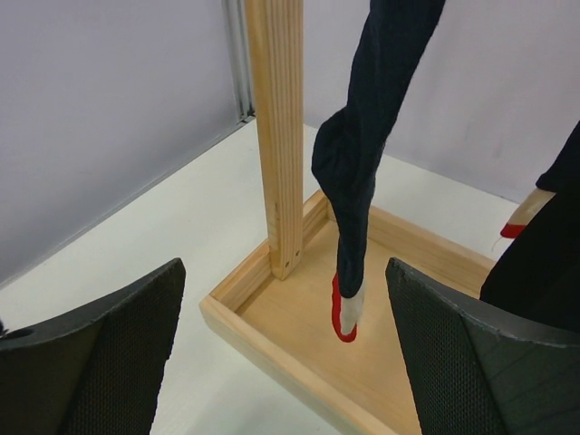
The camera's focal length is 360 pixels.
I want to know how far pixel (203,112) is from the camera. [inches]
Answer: 27.7 inches
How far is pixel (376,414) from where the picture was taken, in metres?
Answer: 0.334 metres
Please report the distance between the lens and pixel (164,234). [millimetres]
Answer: 511 millimetres
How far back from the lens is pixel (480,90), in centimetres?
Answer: 49.0 centimetres
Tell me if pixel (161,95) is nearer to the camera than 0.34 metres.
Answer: no
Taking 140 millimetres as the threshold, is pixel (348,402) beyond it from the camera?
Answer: yes
